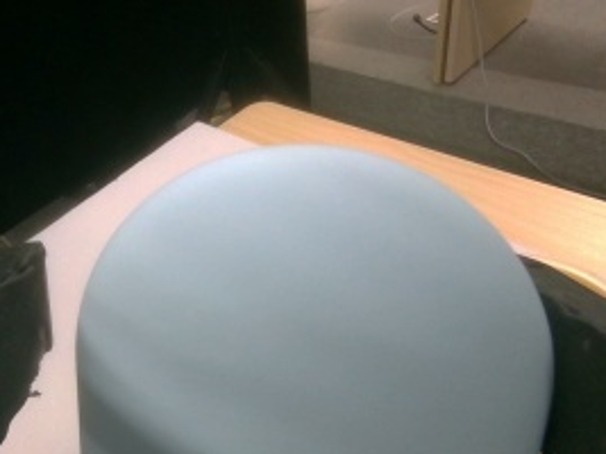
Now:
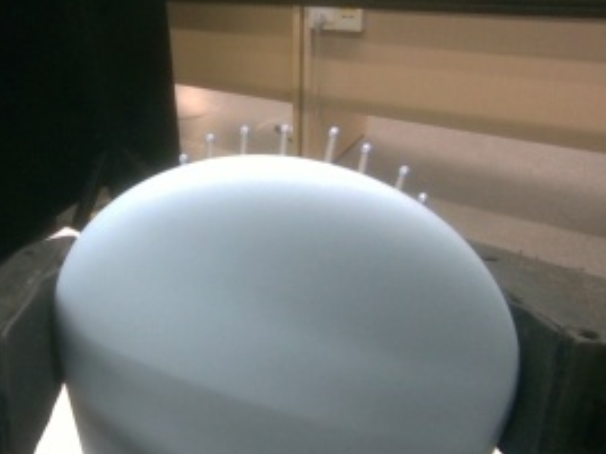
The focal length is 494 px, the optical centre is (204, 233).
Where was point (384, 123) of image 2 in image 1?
[557, 2]
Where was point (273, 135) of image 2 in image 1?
[410, 26]
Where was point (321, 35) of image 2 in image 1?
out of view
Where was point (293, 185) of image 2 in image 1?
moved
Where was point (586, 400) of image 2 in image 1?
on the gripper
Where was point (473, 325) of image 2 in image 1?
moved
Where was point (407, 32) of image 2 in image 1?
out of view
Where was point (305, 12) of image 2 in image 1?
out of view
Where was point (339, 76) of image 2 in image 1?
out of view
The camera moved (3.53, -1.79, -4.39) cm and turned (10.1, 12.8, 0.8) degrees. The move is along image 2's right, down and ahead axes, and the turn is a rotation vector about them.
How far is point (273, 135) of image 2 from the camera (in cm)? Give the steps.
In image 1: (410, 26)
Lens distortion: small
Without the rotation = (410, 26) rotated by (-10.1, -12.8, -0.8) degrees = (280, 130)
Parallax in x = 280 - 273 = 7 px, too small to triangulate
Depth ~ 235.1 cm
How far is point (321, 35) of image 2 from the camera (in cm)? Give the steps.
In image 1: out of view, so can't triangulate
Depth ~ 159.7 cm
